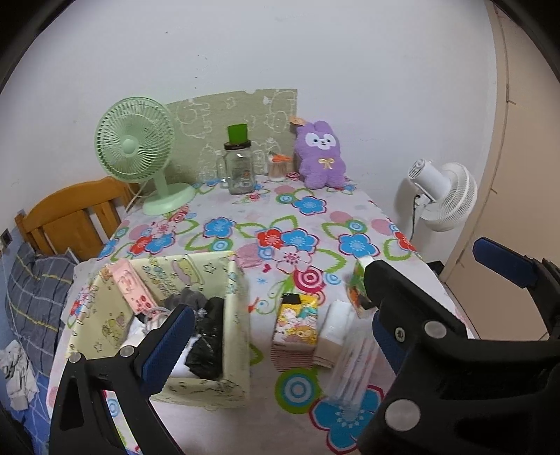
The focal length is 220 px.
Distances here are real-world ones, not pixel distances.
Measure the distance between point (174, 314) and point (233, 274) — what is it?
12.1 cm

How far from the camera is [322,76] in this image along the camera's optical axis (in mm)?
511

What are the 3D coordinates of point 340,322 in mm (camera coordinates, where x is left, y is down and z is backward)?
(-75, 101, -259)

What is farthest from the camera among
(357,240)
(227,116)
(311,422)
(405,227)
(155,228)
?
(405,227)

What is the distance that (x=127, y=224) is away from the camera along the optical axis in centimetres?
48.9

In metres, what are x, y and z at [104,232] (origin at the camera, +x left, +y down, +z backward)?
(0.751, -0.049, -0.678)

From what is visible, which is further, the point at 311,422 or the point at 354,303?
the point at 354,303

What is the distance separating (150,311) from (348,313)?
26.1 cm

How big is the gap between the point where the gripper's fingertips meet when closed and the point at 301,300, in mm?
151

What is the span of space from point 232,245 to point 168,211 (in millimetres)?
259

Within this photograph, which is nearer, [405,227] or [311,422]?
[311,422]

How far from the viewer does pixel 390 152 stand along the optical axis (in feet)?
2.29

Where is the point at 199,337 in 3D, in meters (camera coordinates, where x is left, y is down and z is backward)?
(0.092, 0.104, -0.211)

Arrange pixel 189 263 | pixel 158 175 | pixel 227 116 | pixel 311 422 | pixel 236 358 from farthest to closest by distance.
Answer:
1. pixel 227 116
2. pixel 158 175
3. pixel 189 263
4. pixel 311 422
5. pixel 236 358

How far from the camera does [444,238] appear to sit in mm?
1070

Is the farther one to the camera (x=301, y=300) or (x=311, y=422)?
(x=301, y=300)

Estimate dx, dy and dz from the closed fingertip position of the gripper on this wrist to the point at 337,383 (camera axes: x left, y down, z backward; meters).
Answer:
(-0.059, 0.115, -0.061)

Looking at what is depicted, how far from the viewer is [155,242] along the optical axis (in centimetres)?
42.2

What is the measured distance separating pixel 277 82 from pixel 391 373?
0.73 metres

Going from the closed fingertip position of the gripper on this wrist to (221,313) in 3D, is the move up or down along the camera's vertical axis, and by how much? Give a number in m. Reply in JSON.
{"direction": "down", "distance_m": 0.047}

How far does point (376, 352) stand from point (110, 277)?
359mm

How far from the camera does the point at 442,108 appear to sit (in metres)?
0.58

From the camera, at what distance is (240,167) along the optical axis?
52.6 centimetres

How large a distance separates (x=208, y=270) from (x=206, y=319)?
58 mm

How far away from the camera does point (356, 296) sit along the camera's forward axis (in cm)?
27.8

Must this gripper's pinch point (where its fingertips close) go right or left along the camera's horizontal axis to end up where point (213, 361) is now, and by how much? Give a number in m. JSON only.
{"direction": "left", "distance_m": 0.074}

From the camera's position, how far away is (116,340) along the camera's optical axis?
20.5 cm
